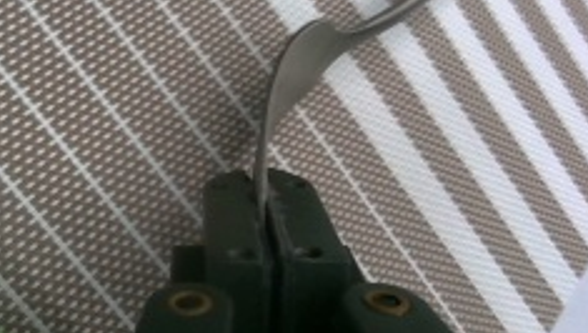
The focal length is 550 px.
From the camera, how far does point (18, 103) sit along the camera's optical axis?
0.098 meters

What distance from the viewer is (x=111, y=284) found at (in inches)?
4.03

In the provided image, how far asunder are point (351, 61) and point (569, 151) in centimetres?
8.8

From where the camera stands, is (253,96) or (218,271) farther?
(253,96)

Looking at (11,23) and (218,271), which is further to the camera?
(11,23)

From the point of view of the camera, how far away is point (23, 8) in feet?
0.333

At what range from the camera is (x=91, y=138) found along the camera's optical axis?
105 mm

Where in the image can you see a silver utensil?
[326, 41]

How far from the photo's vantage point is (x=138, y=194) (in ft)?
0.356

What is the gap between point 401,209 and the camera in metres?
0.147

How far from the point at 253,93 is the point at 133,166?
0.035 meters

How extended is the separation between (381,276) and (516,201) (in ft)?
0.186

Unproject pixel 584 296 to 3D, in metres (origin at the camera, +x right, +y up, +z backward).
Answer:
(0.088, -0.040, -0.183)

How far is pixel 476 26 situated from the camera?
6.91 inches

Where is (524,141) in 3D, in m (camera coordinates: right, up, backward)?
(0.069, 0.007, -0.179)

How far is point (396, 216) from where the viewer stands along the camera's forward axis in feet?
0.479

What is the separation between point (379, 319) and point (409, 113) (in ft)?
0.305

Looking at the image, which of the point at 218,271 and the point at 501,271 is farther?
the point at 501,271
